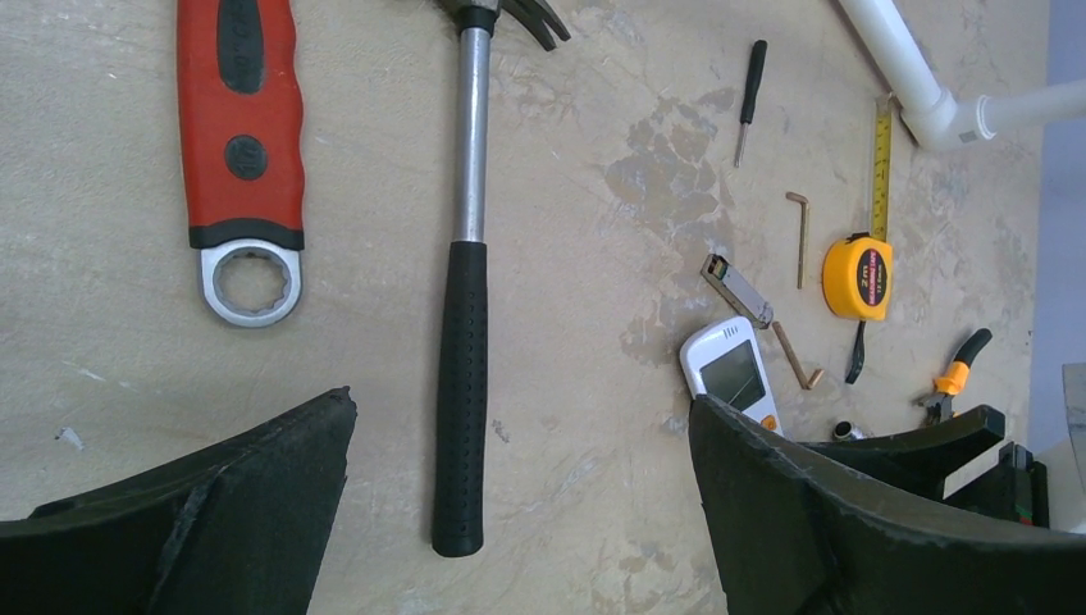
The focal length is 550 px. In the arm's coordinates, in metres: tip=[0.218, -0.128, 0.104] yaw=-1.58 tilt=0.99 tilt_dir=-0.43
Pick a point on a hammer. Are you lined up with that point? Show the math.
Hammer: pixel (459, 372)
Spot straight below the gripper: (413, 376)
Error right in the picture ≈ 0.014 m
Error up in the picture ≈ 0.003 m
Picture right, in the arm's axes = (cos(yaw), sin(yaw)) = (cos(-1.58), sin(-1.58)) = (-0.009, -1.000)
Picture up, in the arm's axes = (-sin(yaw), cos(yaw)) = (1.000, -0.009)
Move = error right * picture right + error up * picture up = 0.014 * (-0.009, -1.000) + 0.003 * (1.000, -0.009) = (0.003, -0.014) m
Goal = tip + move = (0.218, -0.128) + (0.003, -0.014) = (0.221, -0.142) m
Length of the move = sqrt(0.003^2 + (-0.014)^2) = 0.014 m
Lined up (within 0.02 m)? 0.014 < 0.02, so yes
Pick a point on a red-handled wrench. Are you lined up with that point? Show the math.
Red-handled wrench: pixel (242, 128)
Spot straight below the gripper: (413, 376)
Error right in the picture ≈ -0.064 m
Error up in the picture ≈ 0.083 m
Picture right, in the arm's axes = (cos(yaw), sin(yaw)) = (cos(-1.58), sin(-1.58)) = (-0.009, -1.000)
Picture up, in the arm's axes = (-sin(yaw), cos(yaw)) = (1.000, -0.009)
Move = error right * picture right + error up * picture up = -0.064 * (-0.009, -1.000) + 0.083 * (1.000, -0.009) = (0.084, 0.063) m
Goal = tip + move = (0.218, -0.128) + (0.084, 0.063) = (0.302, -0.065) m
Length of the move = sqrt(0.084^2 + 0.063^2) = 0.105 m
Lined up (within 0.02 m)? 0.105 >= 0.02, so no
